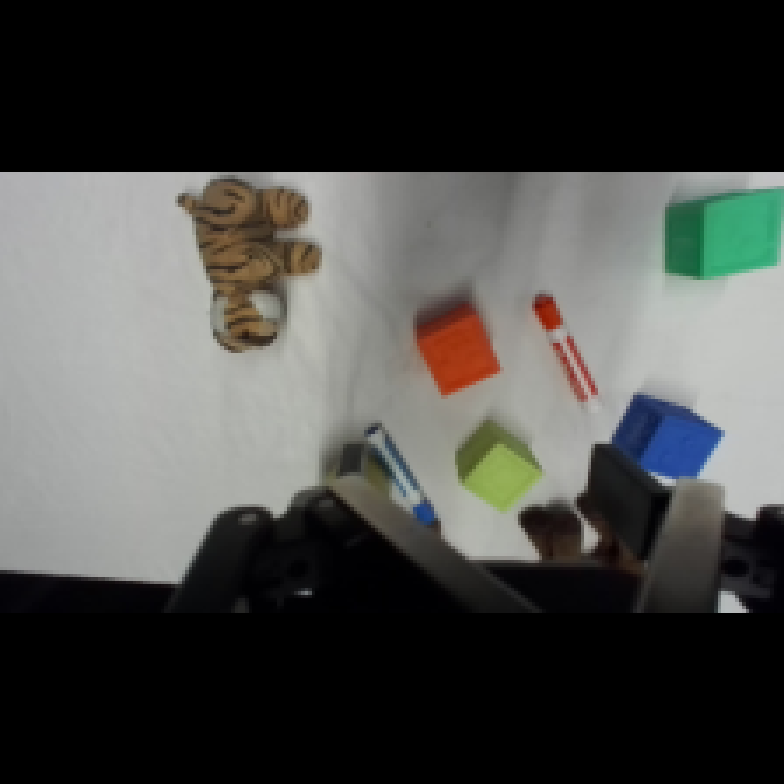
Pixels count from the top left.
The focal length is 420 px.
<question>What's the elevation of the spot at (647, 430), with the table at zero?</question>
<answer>Approx. 44 millimeters</answer>
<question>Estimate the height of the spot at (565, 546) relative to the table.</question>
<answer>Approx. 44 millimeters</answer>
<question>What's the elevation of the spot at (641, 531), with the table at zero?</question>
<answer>Approx. 299 millimeters</answer>
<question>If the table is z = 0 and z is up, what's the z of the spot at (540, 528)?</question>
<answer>Approx. 26 millimeters</answer>
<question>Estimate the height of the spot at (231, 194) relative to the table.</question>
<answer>Approx. 75 millimeters</answer>
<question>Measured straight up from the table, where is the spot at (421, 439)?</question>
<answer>Approx. 0 millimeters</answer>
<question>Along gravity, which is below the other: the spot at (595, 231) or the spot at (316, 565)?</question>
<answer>The spot at (595, 231)</answer>
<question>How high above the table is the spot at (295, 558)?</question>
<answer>Approx. 319 millimeters</answer>
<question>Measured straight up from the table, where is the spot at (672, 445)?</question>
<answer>Approx. 57 millimeters</answer>
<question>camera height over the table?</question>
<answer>Approx. 398 millimeters</answer>
